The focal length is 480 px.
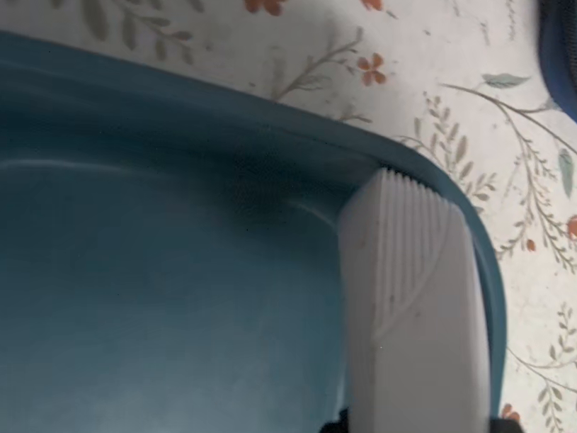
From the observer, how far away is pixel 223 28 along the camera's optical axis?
16.2cm

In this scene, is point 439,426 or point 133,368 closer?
point 439,426

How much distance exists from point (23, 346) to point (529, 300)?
18.5cm

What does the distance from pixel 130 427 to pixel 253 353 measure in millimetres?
37

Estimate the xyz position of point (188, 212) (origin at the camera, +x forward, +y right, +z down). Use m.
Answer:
(0.150, -0.026, -0.002)

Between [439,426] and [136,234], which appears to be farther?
[136,234]

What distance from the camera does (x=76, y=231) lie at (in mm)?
145

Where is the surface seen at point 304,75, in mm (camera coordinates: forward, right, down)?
(170, 7, -47)

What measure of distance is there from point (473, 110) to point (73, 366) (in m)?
0.160

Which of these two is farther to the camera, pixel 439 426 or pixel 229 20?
pixel 229 20

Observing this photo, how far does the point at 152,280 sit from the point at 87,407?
0.036 meters

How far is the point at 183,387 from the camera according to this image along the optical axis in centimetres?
15.9

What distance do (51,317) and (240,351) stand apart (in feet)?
0.165

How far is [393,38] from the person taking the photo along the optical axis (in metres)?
0.178

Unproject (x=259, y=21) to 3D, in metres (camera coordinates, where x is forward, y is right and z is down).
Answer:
(0.165, -0.009, -0.062)

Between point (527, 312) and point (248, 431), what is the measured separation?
12.8 centimetres

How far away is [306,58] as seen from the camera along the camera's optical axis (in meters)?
0.170

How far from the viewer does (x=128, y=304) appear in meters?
0.151

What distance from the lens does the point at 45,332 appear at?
14.8 centimetres

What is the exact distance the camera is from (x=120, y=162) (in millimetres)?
145

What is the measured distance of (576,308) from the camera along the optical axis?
21.4cm
